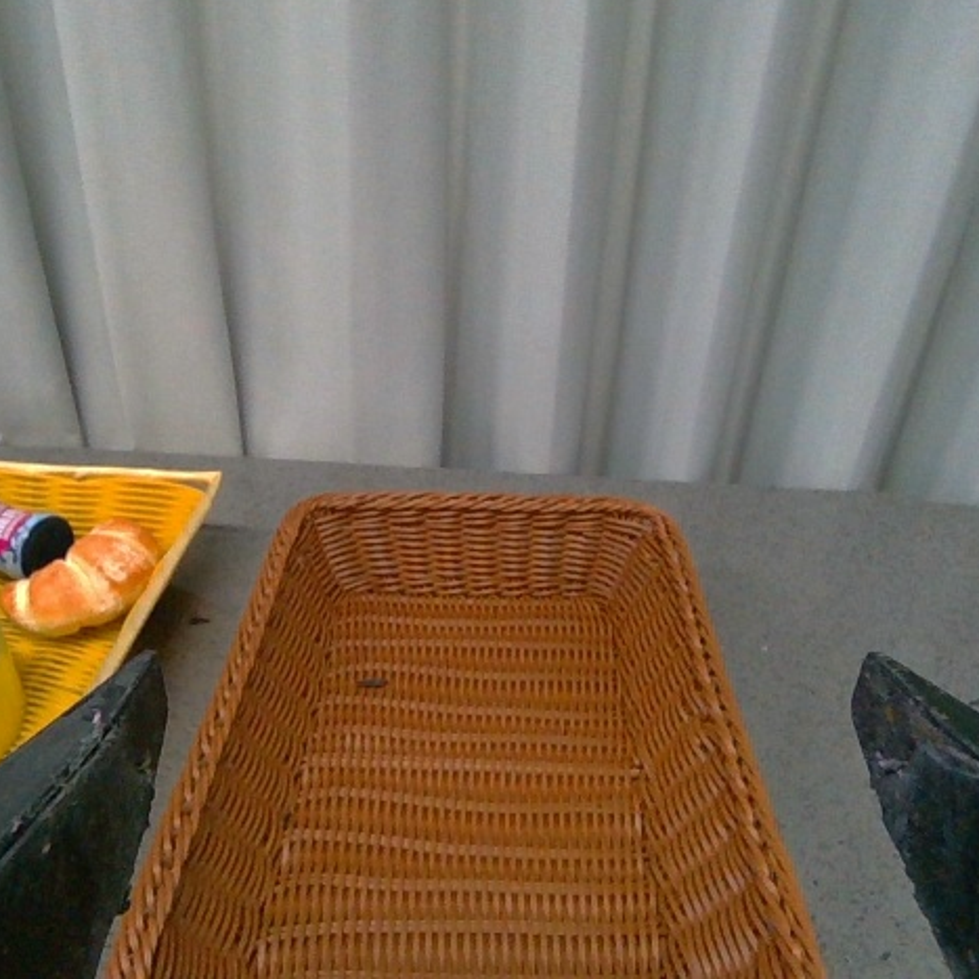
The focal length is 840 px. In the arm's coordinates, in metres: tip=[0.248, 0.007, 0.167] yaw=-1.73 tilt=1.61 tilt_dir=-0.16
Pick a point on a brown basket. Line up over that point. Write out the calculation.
Brown basket: pixel (466, 812)
Where the gripper would land: below the picture
Gap right in the picture ≈ 0.006 m
Gap up in the picture ≈ 0.200 m
Picture right, in the arm's axes = (cos(yaw), sin(yaw)) = (cos(-1.73), sin(-1.73)) = (-0.159, -0.987)
Picture up, in the arm's axes = (-sin(yaw), cos(yaw)) = (0.987, -0.159)
Move = gap right * picture right + gap up * picture up = 0.006 * (-0.159, -0.987) + 0.200 * (0.987, -0.159) = (0.196, -0.038) m
Goal = tip + move = (0.248, 0.007) + (0.196, -0.038) = (0.444, -0.031) m
Distance to move = sqrt(0.196^2 + (-0.038)^2) = 0.200 m
Lined up before moving (within 0.02 m)? 0.200 >= 0.02, so no
